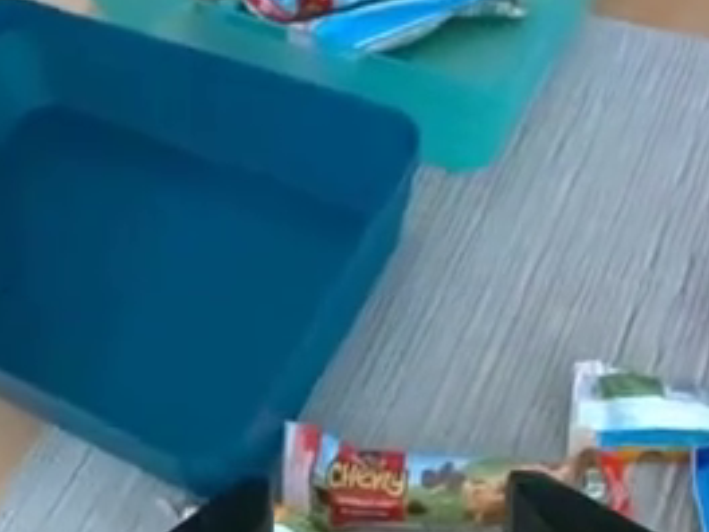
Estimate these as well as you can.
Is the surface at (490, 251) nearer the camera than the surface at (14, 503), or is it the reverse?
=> the surface at (14, 503)
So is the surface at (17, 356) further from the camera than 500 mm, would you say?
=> nope
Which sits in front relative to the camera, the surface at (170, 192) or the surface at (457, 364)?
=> the surface at (457, 364)
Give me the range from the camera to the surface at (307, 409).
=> around 385 mm
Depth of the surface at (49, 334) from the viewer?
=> around 414 mm
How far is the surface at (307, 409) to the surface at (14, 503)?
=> around 136 mm
